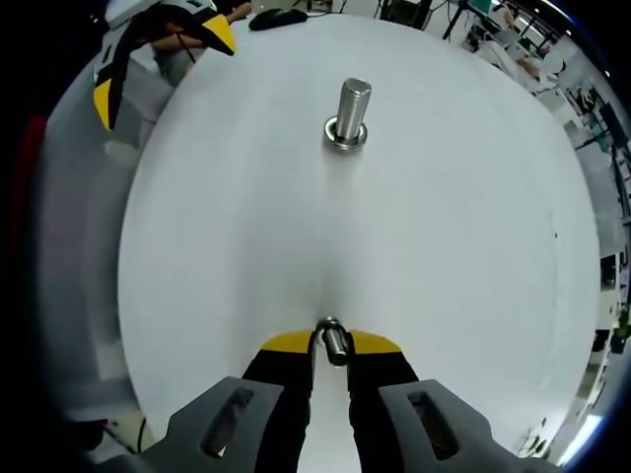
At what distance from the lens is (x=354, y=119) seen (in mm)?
131

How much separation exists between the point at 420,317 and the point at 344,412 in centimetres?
10.2

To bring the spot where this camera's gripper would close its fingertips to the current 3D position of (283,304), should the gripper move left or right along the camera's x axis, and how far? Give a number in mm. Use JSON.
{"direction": "left", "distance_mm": 32}

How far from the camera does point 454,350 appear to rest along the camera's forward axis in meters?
0.142

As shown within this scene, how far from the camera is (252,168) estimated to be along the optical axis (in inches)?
6.39

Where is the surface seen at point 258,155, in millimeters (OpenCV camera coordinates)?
(-55, -75, 165)

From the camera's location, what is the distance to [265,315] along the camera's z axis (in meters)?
0.143

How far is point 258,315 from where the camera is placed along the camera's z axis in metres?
0.143

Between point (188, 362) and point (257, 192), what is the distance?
0.523 feet

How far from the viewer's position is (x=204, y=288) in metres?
0.144

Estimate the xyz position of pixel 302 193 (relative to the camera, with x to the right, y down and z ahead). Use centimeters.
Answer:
(-1.6, -3.7, 16.0)

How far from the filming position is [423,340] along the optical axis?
0.143 m

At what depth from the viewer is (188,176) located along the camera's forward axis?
0.159 meters

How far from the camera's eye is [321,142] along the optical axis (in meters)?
0.169

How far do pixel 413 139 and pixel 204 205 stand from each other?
0.667 ft

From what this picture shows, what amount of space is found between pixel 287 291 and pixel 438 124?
0.231 m

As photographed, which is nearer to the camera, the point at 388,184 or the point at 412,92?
the point at 388,184

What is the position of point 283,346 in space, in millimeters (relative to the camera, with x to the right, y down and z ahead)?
(-17, 47, 84)

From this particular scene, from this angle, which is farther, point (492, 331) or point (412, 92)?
point (412, 92)

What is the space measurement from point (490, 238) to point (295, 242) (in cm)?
19.0

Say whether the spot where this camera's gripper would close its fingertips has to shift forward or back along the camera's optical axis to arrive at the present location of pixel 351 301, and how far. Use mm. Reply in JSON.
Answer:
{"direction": "forward", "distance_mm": 22}

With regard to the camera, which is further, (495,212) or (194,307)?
(495,212)

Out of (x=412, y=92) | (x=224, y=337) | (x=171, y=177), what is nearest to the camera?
(x=224, y=337)

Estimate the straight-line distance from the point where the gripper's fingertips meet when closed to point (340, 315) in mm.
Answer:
23

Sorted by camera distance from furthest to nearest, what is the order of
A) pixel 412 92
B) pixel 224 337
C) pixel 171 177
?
pixel 412 92
pixel 171 177
pixel 224 337

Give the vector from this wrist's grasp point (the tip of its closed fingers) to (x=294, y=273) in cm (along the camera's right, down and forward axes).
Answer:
(-2.4, -3.9, 2.4)

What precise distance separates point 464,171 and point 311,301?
19.6 centimetres
